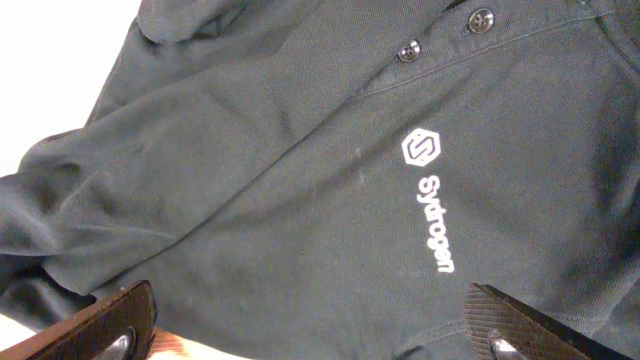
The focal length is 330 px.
[request] For point x=50, y=118 and point x=531, y=113, whose distance to the camera is larger?
[reply] point x=50, y=118
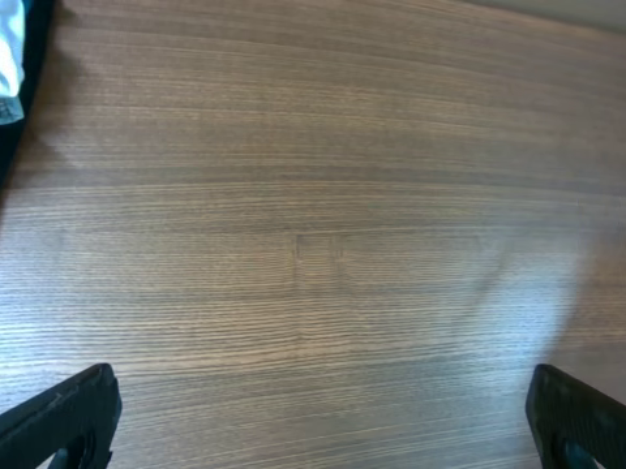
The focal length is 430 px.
[request] For point x=187, y=261 and point x=530, y=285, whose distance to the camera is larger?
[reply] point x=530, y=285
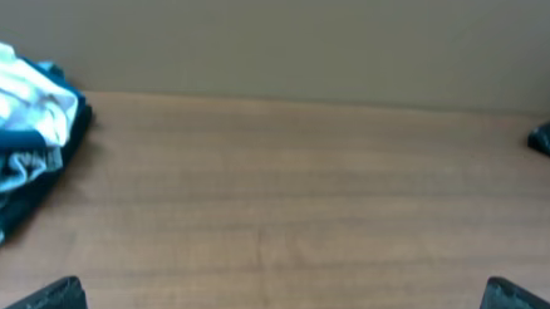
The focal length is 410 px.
[request] For point x=353, y=112 and point x=58, y=255, whose distance to the camera is larger?
[reply] point x=353, y=112
